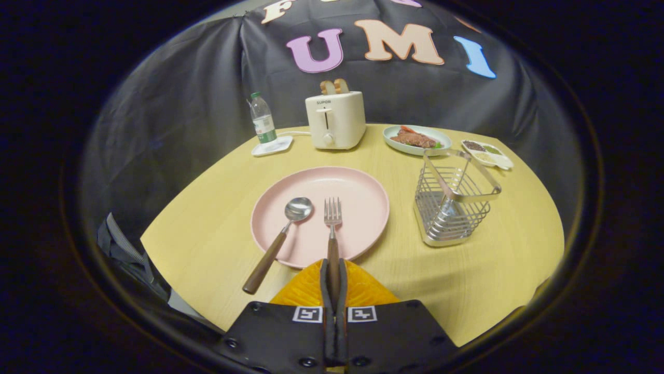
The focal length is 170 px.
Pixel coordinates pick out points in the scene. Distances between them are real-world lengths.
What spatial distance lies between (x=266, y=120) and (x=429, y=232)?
1.789 feet

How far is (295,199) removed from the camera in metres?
0.29

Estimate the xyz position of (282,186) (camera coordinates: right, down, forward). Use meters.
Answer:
(-0.101, -0.015, 0.314)

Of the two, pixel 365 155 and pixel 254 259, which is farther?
pixel 365 155

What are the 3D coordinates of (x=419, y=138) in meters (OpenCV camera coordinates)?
(0.214, -0.162, 0.375)

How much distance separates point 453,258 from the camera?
172 millimetres

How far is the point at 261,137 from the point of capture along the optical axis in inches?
19.64

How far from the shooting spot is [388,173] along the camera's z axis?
34.8 centimetres

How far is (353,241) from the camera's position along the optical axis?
0.716 ft

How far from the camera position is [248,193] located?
350mm

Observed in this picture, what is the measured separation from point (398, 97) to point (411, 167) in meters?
0.48

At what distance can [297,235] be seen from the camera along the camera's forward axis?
0.792 feet

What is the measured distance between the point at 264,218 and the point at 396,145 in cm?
36.2

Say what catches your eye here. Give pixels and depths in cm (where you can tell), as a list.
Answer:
- dark wooden handle (333, 251)
- silver wire cutlery holder (452, 205)
- yellow wooden table (482, 275)
- matching wooden handle (277, 244): 19.0 cm
- round pale pink plate (363, 208): 26.8 cm

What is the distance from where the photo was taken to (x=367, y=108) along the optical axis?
671 millimetres

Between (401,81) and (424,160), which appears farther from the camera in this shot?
(401,81)

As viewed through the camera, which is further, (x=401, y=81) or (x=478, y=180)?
(x=401, y=81)

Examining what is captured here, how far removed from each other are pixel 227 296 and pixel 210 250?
109mm
